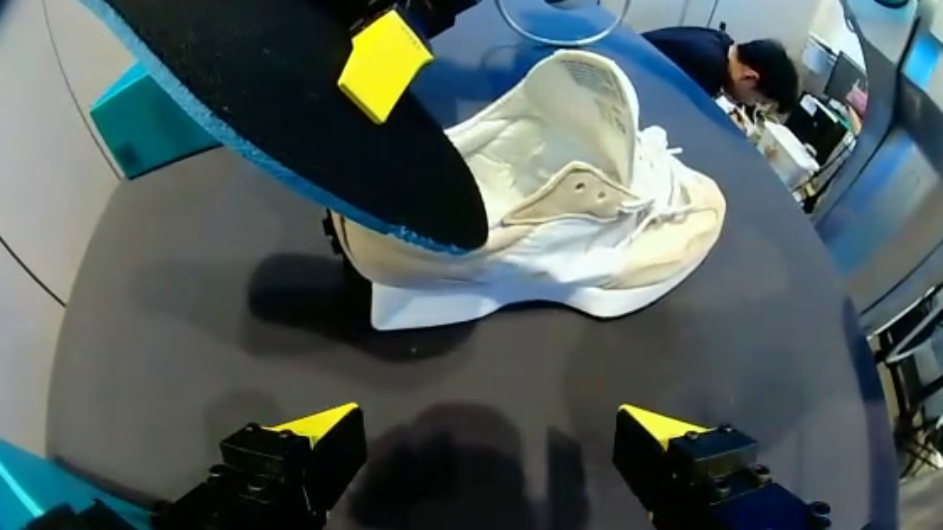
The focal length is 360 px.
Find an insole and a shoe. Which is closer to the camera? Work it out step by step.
Insole: at (243, 68), depth ≈ 5.7 cm
Shoe: at (580, 209), depth ≈ 16.7 cm
Compare the depths: 5.7 < 16.7
Closer to the camera: insole
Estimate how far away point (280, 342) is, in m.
0.213
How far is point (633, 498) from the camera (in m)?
0.174
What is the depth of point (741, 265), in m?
0.276
